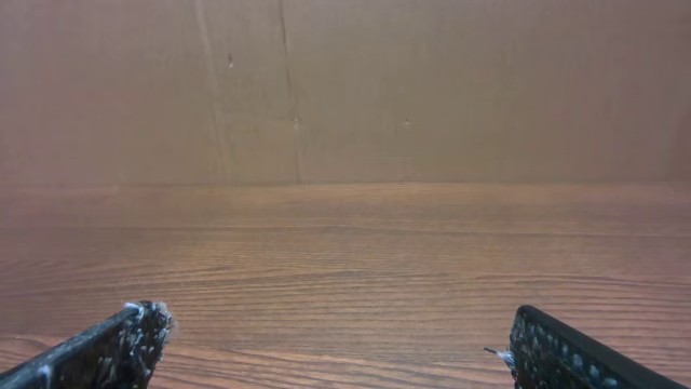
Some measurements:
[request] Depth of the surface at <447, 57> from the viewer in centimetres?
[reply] 54.1 cm
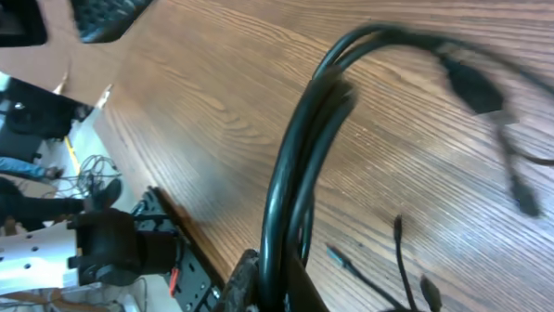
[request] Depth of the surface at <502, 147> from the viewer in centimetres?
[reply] 28.0 cm
